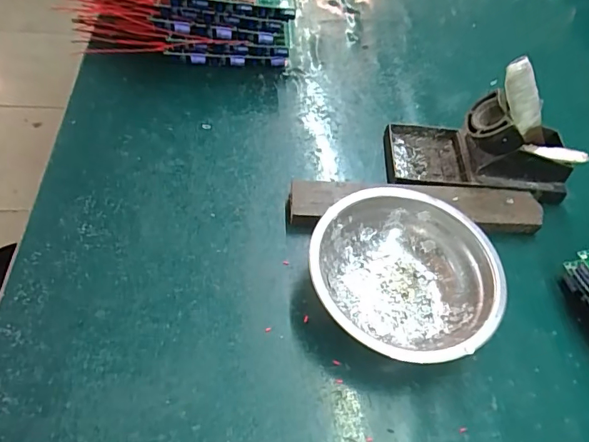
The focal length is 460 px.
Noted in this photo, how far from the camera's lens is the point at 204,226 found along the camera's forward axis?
35.9 centimetres

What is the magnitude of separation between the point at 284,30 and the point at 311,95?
0.223 feet

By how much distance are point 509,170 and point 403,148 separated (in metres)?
0.090

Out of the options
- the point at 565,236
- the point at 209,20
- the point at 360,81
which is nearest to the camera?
the point at 565,236

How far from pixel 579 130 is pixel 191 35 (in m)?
0.385

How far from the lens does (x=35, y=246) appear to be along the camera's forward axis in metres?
0.332

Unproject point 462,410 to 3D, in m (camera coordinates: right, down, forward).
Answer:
(0.107, 0.121, 0.298)

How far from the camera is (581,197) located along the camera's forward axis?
16.39 inches

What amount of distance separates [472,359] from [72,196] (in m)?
0.319

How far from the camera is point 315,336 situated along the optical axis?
317mm

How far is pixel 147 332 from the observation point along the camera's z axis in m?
0.305

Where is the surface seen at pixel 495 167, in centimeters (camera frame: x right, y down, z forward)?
(16.7, -4.4, 38.9)

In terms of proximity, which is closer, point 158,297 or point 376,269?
point 158,297

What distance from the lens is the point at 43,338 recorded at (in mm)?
295

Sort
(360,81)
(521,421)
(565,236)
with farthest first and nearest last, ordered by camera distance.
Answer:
1. (360,81)
2. (565,236)
3. (521,421)

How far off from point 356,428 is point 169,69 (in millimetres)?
365

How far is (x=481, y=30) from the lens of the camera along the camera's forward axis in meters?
0.555

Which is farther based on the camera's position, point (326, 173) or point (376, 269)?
point (326, 173)

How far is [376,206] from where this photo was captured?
0.352 meters

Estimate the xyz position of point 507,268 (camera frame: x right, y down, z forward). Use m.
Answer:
(0.163, 0.036, 0.360)

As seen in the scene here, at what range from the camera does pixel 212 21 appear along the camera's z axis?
0.435 meters

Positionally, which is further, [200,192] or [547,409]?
[200,192]

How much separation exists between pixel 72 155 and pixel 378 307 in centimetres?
27.6
